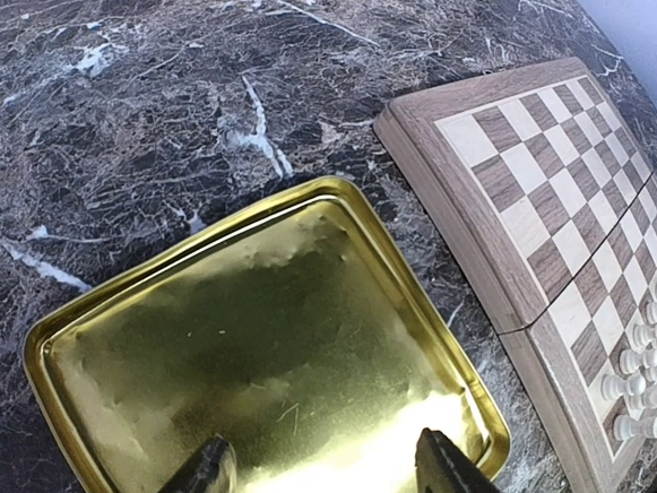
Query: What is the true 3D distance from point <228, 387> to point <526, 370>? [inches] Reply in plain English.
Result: Taking depth into account, point <228, 387> and point <526, 370> are 6.2 in apart.
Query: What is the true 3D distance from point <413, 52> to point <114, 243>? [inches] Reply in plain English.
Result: Taking depth into account, point <413, 52> and point <114, 243> are 9.5 in apart.
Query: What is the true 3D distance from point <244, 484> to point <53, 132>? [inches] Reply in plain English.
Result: Taking depth into account, point <244, 484> and point <53, 132> are 7.8 in apart.
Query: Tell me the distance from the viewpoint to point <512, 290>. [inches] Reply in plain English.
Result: The camera is separated from point <512, 290> by 7.3 in.
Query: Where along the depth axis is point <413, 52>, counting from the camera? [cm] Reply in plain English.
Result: The distance from the camera to point <413, 52> is 26.3 cm.
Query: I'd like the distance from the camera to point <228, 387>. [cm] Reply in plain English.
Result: Point <228, 387> sits 15.3 cm from the camera.
